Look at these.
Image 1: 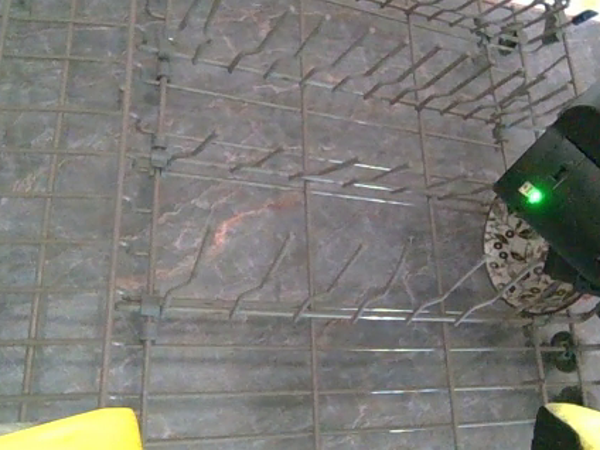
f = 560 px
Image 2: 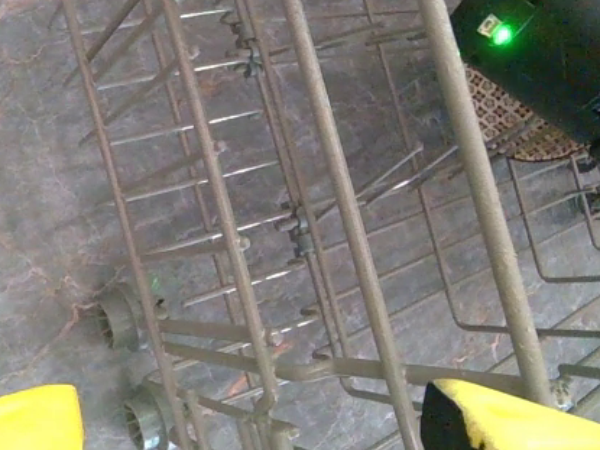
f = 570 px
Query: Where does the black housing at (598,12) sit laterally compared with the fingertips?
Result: right: 9.2 cm
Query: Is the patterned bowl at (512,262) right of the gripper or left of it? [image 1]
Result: right
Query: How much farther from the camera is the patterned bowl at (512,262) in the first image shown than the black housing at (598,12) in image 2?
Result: 31.5 cm
